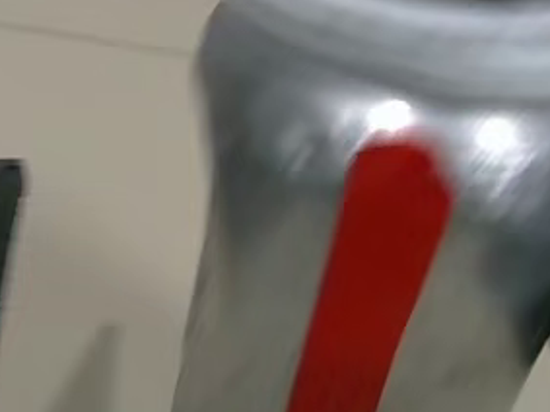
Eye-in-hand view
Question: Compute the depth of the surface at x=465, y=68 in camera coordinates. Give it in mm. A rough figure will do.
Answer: approx. 66 millimetres

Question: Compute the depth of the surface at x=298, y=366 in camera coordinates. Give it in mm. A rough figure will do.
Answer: approx. 78 millimetres

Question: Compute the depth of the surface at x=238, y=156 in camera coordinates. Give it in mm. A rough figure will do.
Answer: approx. 72 millimetres

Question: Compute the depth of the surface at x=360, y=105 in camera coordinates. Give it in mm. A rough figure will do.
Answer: approx. 67 millimetres

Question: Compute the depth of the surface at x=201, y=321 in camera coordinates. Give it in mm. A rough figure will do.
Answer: approx. 89 millimetres

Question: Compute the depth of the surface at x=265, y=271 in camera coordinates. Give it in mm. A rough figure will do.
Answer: approx. 75 millimetres

